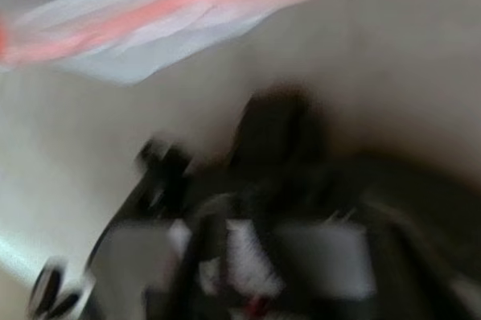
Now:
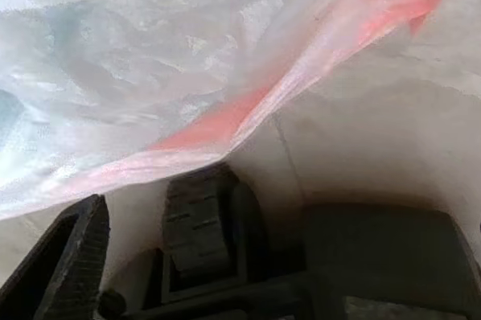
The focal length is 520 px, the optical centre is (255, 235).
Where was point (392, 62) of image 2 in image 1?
[470, 32]
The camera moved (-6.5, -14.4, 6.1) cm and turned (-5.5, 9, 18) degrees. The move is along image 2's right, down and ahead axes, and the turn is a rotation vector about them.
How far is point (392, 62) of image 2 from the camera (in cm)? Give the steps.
Same point in image 1: (470, 32)
Lens distortion: small
With the camera's turn undone = (470, 32) rotated by (5.5, -9, -18) degrees = (309, -63)
Disparity in y = -63 - 62 = -125 px
Pixels from centre = -63 - 235 = -298 px
Depth = (focal length · move down - pixels from centre · move ahead) / disparity = (520 · (-14.4) - (-298) · 6.1) / (-125) = (-7488 - (-1817.8)) / (-125) = -5670.2 / (-125) = 45.4 cm
